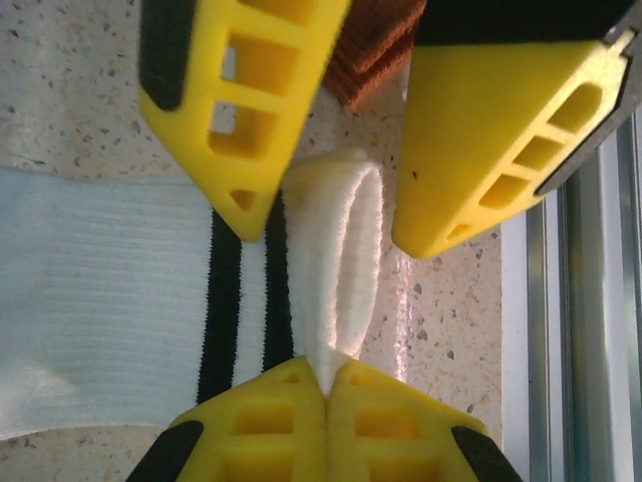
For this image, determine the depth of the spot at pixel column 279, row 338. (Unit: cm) 9.7 centimeters
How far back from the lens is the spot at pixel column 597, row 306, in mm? 156 millimeters
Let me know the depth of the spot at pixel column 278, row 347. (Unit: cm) 9.7 centimeters
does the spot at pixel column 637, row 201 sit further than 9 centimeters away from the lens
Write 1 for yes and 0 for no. 1
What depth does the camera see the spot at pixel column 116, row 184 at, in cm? 12.3 centimeters
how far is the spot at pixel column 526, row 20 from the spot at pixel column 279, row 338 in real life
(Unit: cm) 9.1 centimeters
